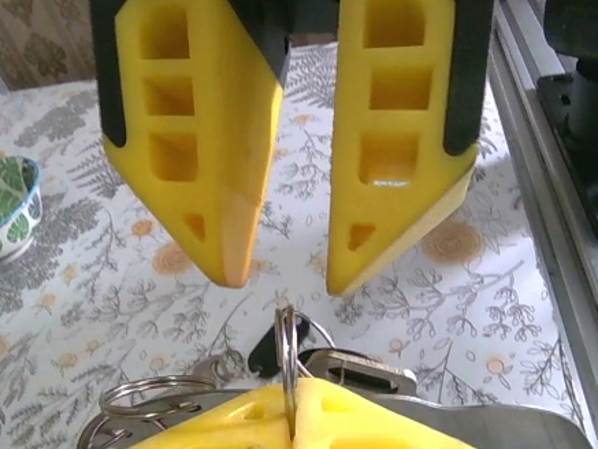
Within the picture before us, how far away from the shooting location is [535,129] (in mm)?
435

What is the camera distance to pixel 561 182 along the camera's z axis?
0.382 m

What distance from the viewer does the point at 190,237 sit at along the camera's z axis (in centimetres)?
10.8

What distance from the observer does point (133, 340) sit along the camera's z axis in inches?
14.02

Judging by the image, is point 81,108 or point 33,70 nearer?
point 81,108

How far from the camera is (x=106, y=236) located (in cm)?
44.6

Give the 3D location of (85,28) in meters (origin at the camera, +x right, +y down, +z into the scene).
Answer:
(-0.296, -0.272, 0.722)

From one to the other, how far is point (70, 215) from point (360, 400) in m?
0.456

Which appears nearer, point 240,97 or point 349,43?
point 349,43

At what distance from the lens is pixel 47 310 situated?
39.3 centimetres

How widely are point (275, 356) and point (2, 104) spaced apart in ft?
2.011

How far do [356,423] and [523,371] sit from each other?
0.799 feet

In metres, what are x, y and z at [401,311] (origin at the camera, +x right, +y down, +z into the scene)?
(0.063, 0.053, 0.330)

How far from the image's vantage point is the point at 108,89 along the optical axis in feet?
0.345

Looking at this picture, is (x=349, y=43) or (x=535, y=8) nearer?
(x=349, y=43)

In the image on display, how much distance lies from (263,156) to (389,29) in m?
0.048

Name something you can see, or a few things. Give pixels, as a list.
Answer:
- thin silvery-grey wire keyring [286, 344]

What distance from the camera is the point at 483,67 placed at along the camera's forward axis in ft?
0.292
